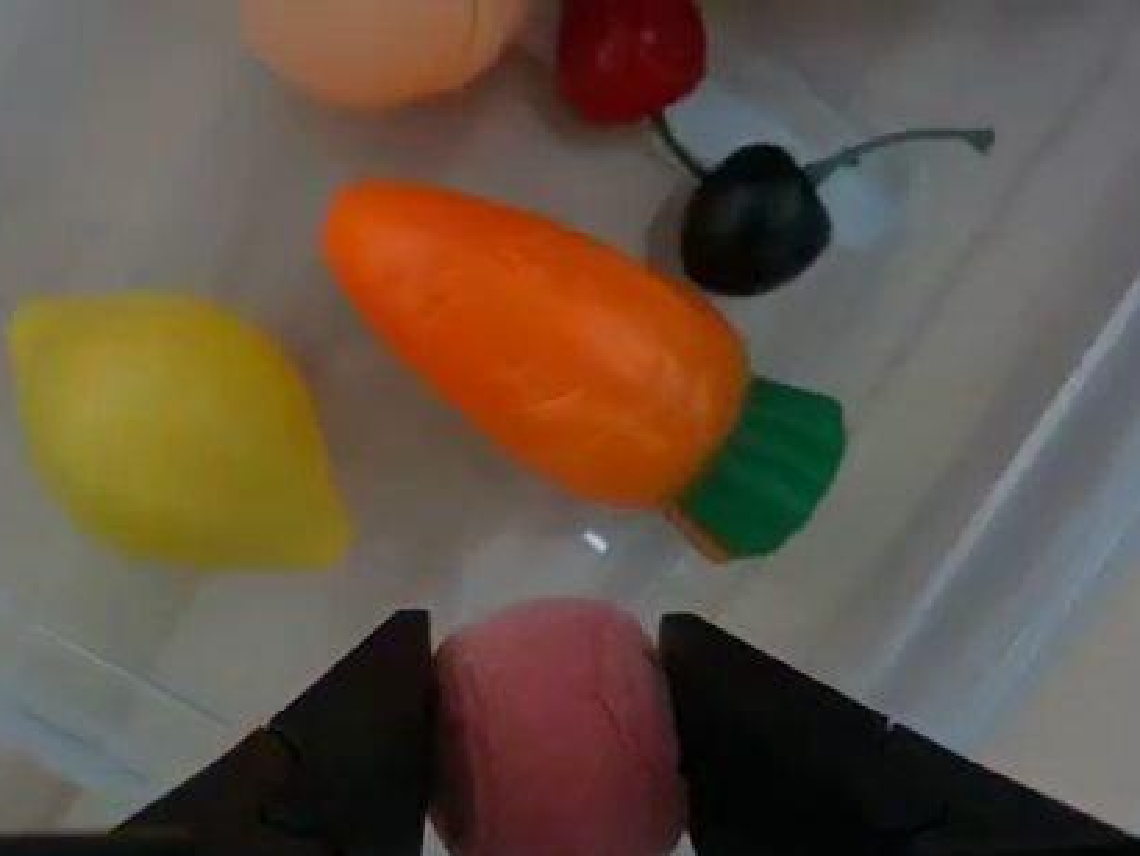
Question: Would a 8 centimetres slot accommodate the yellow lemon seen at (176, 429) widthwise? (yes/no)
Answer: Yes

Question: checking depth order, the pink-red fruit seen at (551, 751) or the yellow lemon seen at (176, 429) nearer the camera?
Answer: The pink-red fruit

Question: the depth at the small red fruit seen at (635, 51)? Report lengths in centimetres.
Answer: 13.9 centimetres

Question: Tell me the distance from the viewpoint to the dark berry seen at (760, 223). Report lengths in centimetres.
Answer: 14.1 centimetres

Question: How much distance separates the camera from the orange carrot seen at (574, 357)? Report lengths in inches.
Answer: 4.9 inches

